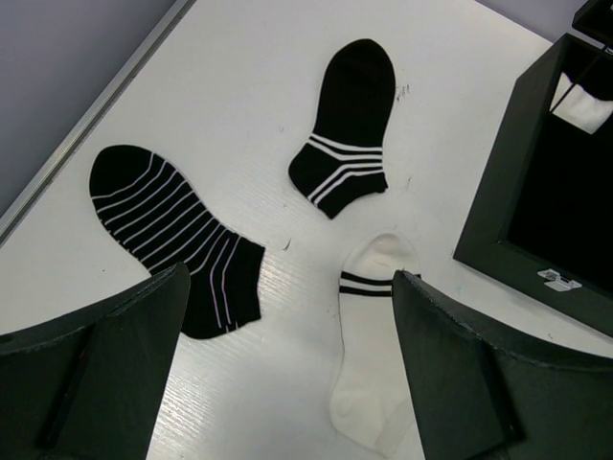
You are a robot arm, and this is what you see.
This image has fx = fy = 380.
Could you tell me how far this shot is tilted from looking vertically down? about 16°
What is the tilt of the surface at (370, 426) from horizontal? about 2°
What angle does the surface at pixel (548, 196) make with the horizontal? about 5°
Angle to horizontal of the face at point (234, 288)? about 4°
